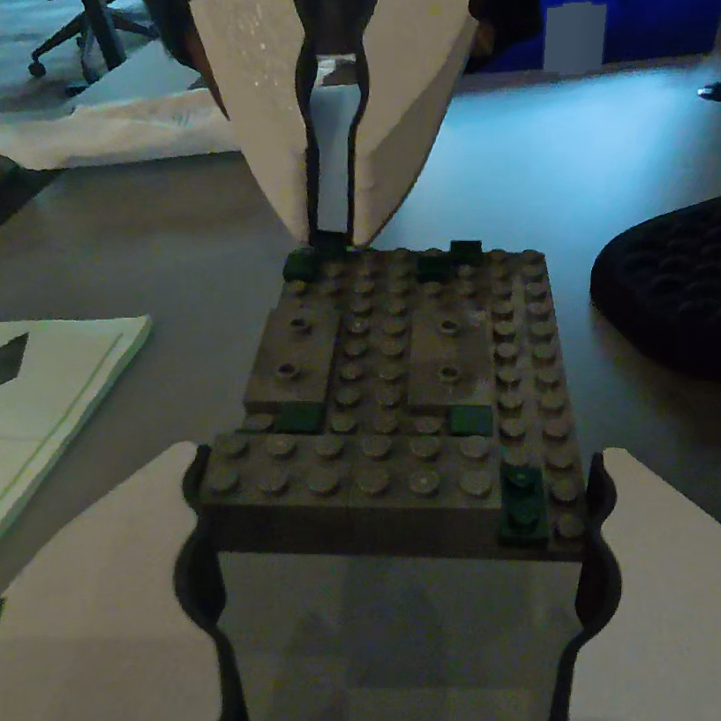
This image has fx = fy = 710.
what depth is the counter seen at <615, 128> at
Report lengths in centimeters. Number only.
52.1
what depth is the grey lego plate seen at <398, 386> at
Report lengths in centimeters. Number only.
14.5
what depth is the surface at <252, 61> at
Report lengths in centimeters. Number only.
18.1
what depth is the surface at <129, 340> at
Report lengths in centimeters. Number only.
39.8
what depth is the surface at <606, 648> at
Report lengths in centimeters. Number only.
7.5
what depth is the surface at <269, 233> at
Report lengths in centimeters. Number only.
48.3
how far the grey lego plate seen at <398, 386> from the counter seen at <615, 128>
Report lengths in centimeters. Number only.
44.3
